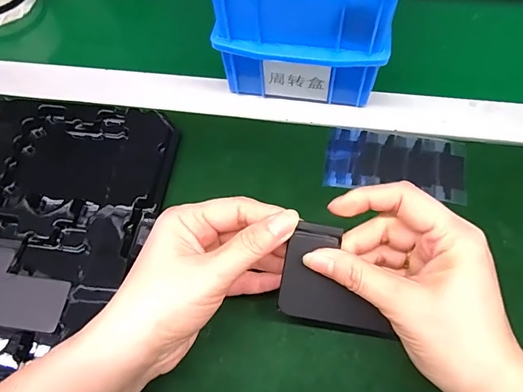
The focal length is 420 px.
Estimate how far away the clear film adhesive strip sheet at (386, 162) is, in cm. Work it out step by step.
Edge pixels: (325, 154), (465, 174)
True size ≈ 11.3 cm
Size in pixels = sqrt((465 - 325)^2 + (174 - 154)^2) = 141 px
Distance from the camera = focal length * true size / size in pixels = 420 * 11.3 / 141 = 33.7 cm
